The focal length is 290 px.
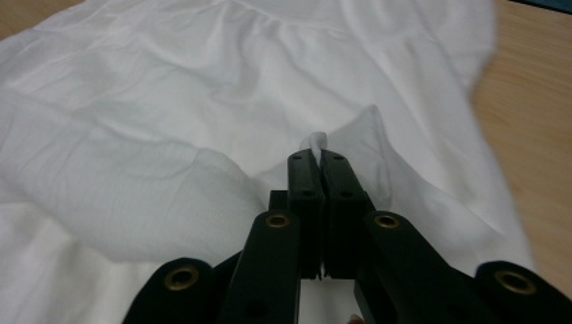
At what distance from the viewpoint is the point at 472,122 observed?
21.4cm

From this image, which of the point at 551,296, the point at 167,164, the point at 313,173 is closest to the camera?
the point at 551,296

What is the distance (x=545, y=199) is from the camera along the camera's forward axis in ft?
0.63

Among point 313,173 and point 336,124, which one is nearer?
point 313,173

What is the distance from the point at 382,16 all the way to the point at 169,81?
211mm

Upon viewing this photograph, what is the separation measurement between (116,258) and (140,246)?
0.054 ft

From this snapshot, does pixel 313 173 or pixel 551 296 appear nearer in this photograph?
pixel 551 296

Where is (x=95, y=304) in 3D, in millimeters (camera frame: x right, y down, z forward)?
(-107, 80, 163)

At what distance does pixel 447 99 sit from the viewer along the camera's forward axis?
0.23 m

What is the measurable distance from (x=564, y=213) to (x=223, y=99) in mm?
248

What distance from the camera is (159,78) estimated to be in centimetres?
25.4

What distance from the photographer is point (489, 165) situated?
194mm

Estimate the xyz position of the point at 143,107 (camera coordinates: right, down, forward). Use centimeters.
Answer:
(-11.6, -4.4, 23.8)

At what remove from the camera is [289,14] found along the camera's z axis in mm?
294

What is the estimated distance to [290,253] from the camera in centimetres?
6.2

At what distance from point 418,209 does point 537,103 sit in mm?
163

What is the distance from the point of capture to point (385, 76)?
24.1 centimetres

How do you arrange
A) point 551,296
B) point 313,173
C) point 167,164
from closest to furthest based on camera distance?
point 551,296 → point 313,173 → point 167,164

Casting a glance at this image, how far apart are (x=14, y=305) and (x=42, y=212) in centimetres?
5.6

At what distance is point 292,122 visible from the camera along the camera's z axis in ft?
0.72

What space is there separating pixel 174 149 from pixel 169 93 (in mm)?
59

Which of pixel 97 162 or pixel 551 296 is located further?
pixel 97 162

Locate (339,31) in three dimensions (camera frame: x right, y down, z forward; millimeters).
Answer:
(51, -123, 277)
